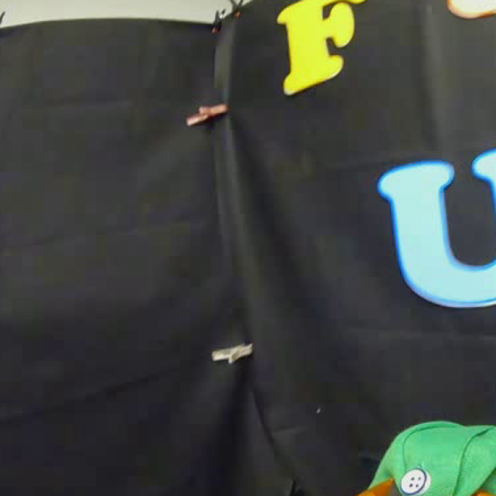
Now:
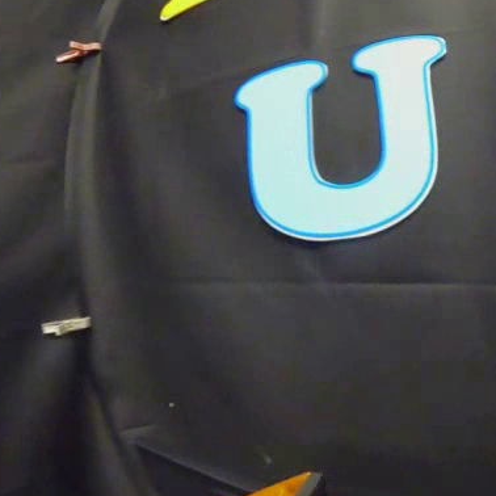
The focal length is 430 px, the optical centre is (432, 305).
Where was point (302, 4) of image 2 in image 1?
[421, 101]
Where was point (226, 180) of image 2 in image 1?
[377, 252]
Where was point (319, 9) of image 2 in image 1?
[437, 109]
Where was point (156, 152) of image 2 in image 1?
[307, 221]
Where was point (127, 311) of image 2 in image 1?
[286, 347]
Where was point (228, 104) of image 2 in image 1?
[373, 191]
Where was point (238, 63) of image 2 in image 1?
[374, 153]
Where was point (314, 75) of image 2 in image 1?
[442, 176]
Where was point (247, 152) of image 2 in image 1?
[395, 236]
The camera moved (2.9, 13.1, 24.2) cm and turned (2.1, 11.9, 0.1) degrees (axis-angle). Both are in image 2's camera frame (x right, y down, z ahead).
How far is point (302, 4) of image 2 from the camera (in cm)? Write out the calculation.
In image 1: (421, 101)
Lens distortion: too large to triangulate
Estimated depth ≈ 50.2 cm
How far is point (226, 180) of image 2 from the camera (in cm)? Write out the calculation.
In image 1: (377, 252)
Lens distortion: too large to triangulate
Estimated depth ≈ 58.3 cm
